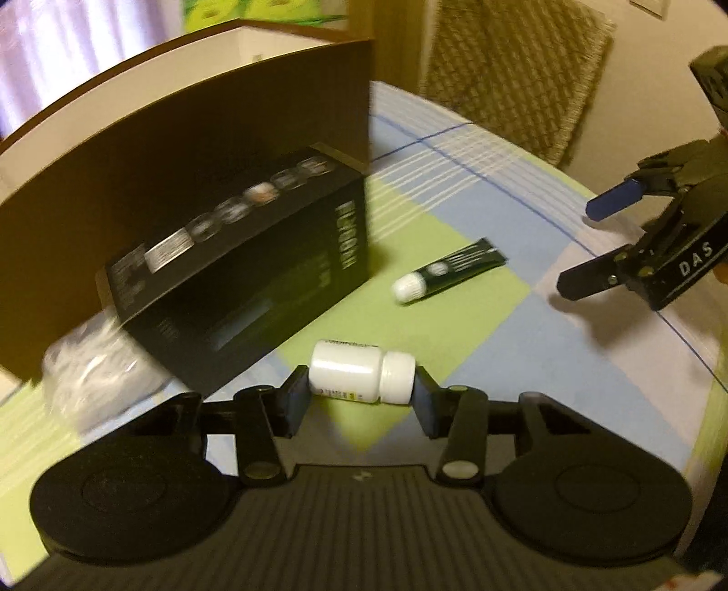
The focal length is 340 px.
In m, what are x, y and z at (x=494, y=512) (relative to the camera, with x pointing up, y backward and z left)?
(-0.039, -0.047, -0.024)

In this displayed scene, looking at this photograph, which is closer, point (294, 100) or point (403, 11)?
point (294, 100)

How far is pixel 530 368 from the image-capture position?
6.73 inches

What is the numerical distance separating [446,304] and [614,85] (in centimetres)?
69.7

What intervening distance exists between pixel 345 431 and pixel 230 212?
0.374ft

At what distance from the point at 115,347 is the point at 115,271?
0.070 metres

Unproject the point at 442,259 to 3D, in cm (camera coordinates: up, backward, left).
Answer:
(1.9, -20.2, -4.9)

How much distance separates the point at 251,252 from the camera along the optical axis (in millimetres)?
131

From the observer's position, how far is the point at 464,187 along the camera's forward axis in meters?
0.266

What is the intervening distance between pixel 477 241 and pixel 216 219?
16.4cm

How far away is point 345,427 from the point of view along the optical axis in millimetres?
156

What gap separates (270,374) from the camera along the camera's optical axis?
17.4cm

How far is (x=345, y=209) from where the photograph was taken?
153 mm

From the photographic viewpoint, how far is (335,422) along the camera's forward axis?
15.8 centimetres

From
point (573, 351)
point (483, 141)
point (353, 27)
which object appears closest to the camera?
point (573, 351)

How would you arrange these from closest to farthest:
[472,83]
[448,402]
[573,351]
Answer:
1. [448,402]
2. [573,351]
3. [472,83]

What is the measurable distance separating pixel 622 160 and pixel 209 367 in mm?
837

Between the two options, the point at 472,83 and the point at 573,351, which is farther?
the point at 472,83

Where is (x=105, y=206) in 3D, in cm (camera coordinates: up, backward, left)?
(4.5, -13.9, 13.7)

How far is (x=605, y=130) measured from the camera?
0.544 m

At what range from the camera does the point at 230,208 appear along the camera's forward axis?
13.6 centimetres

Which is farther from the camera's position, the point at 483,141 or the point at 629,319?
the point at 483,141

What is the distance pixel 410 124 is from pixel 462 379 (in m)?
0.276
